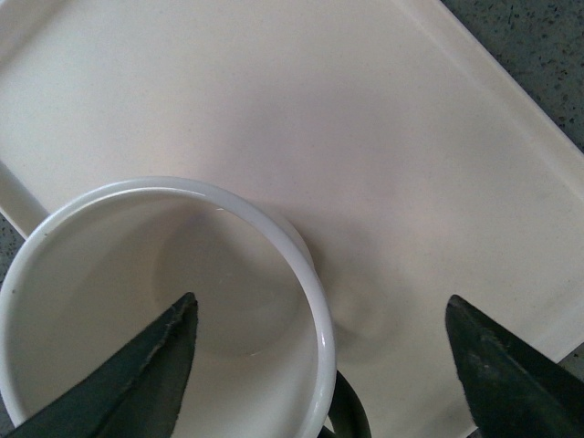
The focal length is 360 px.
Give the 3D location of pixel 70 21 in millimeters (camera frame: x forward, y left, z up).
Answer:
(182, 112, 102)

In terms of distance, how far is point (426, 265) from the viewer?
0.18 m

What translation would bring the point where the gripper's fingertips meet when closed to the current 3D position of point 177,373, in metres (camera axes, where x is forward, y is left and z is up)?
(-0.016, 0.035, -0.013)

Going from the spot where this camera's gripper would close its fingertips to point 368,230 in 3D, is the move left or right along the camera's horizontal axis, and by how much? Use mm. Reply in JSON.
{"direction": "right", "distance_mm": 30}

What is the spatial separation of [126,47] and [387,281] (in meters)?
0.17

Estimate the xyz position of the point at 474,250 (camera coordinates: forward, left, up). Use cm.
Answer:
(17.8, -9.0, -1.3)

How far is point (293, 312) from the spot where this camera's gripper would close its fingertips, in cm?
8.4

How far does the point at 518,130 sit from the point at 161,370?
187mm

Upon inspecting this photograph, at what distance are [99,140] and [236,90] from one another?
0.242 ft

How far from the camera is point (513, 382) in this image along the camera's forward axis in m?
0.07

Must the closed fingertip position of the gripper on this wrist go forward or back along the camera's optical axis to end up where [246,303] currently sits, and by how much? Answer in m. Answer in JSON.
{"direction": "forward", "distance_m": 0.081}

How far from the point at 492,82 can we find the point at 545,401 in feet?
0.52

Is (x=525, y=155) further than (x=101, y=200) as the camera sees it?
Yes

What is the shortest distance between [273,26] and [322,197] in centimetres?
8.9

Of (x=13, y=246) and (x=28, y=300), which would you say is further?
(x=13, y=246)

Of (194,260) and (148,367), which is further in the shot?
(194,260)

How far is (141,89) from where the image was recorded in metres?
0.18

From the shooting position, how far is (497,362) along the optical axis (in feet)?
0.26

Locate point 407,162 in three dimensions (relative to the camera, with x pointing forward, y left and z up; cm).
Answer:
(17.9, -5.7, 3.0)

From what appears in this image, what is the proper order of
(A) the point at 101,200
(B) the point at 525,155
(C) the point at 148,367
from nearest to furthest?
(C) the point at 148,367
(A) the point at 101,200
(B) the point at 525,155

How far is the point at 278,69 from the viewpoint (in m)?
0.18

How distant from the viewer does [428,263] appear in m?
0.18

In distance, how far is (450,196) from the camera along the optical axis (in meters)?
0.18

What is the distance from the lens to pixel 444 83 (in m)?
0.18

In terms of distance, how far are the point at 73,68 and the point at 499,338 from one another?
0.21 metres

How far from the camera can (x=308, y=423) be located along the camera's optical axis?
0.301ft

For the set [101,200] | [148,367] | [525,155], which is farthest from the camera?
[525,155]
